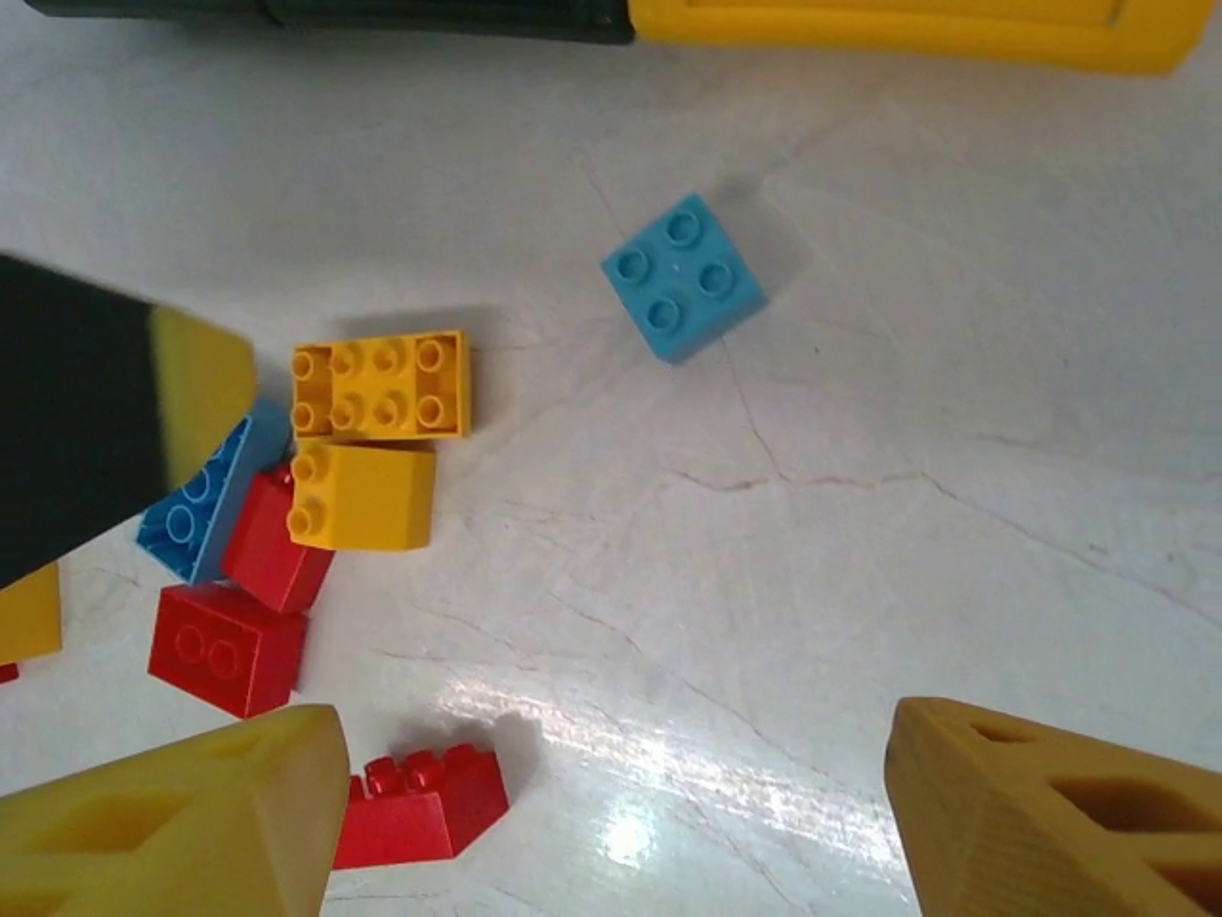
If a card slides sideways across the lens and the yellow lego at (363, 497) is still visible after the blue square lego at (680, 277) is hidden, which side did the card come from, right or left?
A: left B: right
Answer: B
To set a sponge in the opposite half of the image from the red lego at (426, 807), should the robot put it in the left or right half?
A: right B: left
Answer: A
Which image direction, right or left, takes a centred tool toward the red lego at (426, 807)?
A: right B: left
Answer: B
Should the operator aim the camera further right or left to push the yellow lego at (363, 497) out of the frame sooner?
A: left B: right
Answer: B
